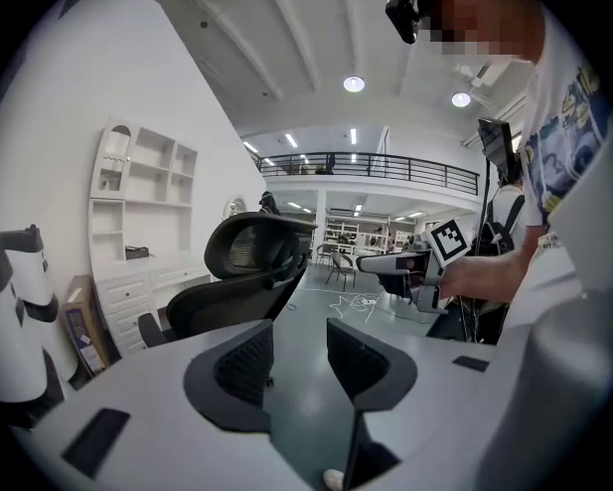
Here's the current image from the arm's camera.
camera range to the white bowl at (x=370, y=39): Not in the image.
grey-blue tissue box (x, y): No grey-blue tissue box in this image.
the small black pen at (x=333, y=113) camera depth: Not found.
